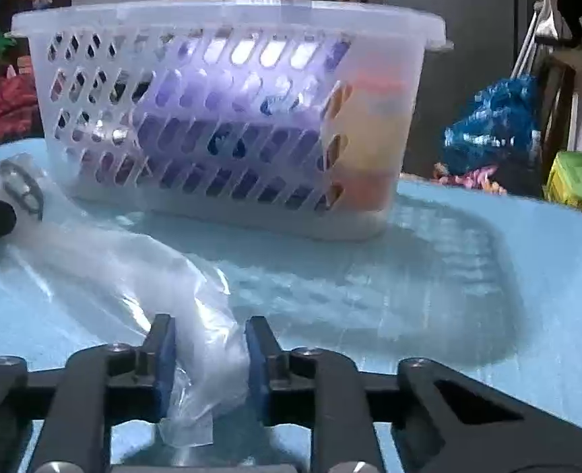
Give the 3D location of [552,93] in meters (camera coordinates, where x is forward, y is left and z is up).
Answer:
(1.520, -0.917, 0.468)

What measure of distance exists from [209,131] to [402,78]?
0.111 meters

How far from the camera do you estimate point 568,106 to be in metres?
1.443

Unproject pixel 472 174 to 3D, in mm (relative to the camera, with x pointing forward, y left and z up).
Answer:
(1346, -514, 165)

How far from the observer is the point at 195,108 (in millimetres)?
274

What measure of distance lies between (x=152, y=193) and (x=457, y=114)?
2.603 meters

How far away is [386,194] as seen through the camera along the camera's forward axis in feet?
0.936

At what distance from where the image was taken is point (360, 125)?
0.258 meters

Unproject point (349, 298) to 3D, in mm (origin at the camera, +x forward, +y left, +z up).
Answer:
(229, -27, -28)

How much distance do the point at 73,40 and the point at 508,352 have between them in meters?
0.291

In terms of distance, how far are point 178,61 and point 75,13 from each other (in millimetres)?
72

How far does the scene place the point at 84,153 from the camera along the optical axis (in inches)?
12.18

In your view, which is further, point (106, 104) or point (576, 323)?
point (106, 104)

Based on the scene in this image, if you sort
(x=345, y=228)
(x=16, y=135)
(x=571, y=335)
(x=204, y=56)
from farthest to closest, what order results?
(x=16, y=135) > (x=345, y=228) > (x=204, y=56) > (x=571, y=335)

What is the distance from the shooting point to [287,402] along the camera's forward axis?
10.2 centimetres

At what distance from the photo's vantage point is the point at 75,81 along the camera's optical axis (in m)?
0.287

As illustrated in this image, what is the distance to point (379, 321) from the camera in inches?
8.34

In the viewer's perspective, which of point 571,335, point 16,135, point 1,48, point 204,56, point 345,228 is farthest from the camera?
point 1,48

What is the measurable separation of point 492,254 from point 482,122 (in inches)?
55.59

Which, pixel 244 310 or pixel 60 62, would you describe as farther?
pixel 60 62

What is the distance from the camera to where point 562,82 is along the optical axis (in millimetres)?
1424

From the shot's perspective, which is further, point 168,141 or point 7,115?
point 7,115

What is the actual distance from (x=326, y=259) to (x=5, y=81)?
1.579 m
